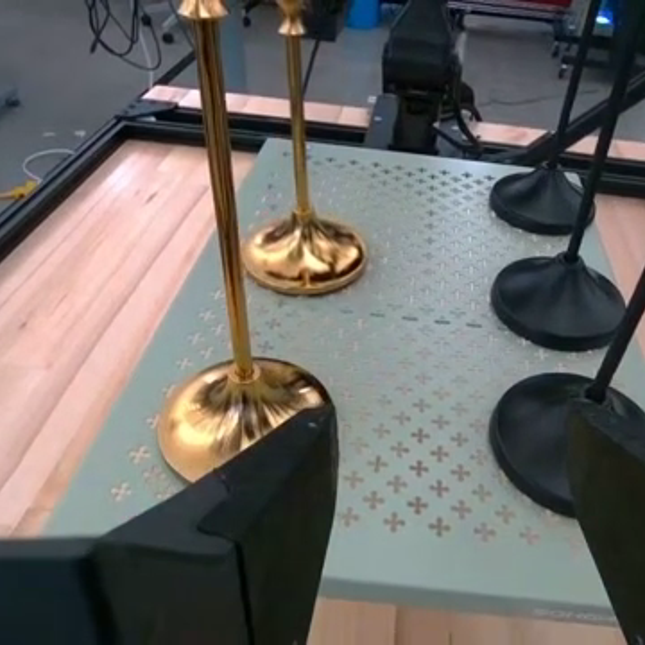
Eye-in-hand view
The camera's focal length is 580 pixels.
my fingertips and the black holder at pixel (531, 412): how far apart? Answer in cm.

14

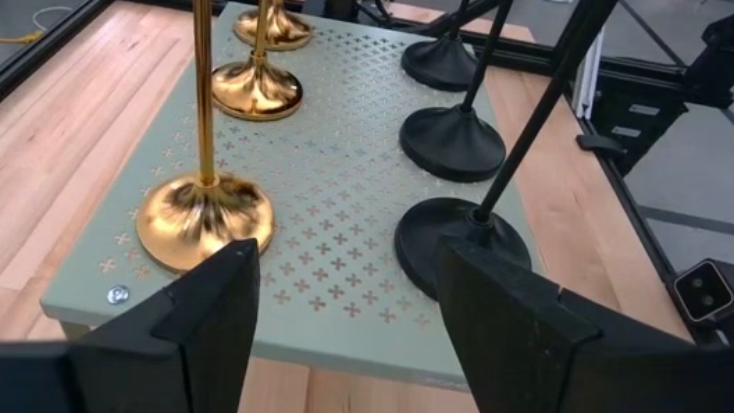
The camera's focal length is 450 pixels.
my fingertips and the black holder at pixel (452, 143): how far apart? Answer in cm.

20

